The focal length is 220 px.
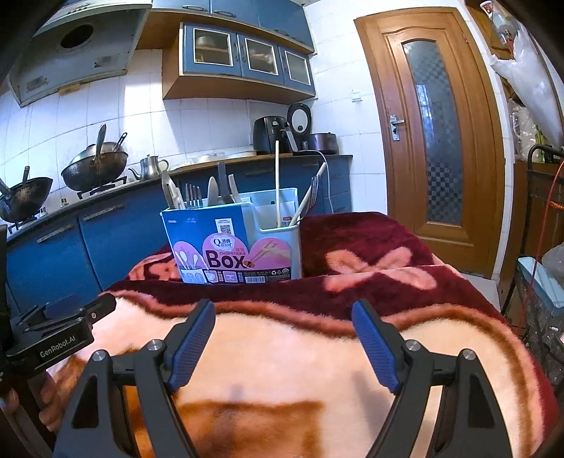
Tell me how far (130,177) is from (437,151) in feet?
5.871

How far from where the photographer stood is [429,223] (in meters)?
1.194

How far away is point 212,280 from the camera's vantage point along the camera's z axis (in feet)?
0.950

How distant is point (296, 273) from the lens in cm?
28.5

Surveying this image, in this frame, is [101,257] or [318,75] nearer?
[101,257]

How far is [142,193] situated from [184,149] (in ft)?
2.200

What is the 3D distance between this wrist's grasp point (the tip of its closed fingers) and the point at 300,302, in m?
0.100

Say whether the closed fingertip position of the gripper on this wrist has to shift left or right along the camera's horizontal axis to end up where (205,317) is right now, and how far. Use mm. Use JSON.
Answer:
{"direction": "left", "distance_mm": 39}

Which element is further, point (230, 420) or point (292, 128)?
point (292, 128)

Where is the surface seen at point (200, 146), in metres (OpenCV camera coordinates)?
(-0.509, -0.610, 1.171)

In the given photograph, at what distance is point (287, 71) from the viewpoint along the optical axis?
115.2 cm

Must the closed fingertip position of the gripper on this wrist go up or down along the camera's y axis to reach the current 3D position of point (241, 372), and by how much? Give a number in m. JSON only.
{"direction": "down", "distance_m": 0.063}

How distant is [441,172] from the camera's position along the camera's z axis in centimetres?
103.2

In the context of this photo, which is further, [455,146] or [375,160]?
[375,160]

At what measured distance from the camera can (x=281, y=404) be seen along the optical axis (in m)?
0.114

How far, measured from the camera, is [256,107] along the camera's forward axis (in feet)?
4.566

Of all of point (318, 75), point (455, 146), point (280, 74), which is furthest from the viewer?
point (318, 75)

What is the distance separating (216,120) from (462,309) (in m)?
1.504

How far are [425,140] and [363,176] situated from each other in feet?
1.809

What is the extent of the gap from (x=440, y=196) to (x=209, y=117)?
1575 mm

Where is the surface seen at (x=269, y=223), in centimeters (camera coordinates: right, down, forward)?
(-1.9, -3.0, 30.9)

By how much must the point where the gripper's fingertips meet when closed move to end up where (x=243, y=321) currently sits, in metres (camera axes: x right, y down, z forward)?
(-0.041, 0.041, 0.076)

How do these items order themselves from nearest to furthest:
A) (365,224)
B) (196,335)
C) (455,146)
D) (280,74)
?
(196,335) < (365,224) < (455,146) < (280,74)

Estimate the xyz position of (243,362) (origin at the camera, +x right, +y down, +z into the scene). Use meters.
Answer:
(-0.031, 0.096, 0.155)

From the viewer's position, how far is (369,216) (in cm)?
49.7

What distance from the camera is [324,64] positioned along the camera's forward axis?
124.2 centimetres

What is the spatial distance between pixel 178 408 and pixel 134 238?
25.32 inches
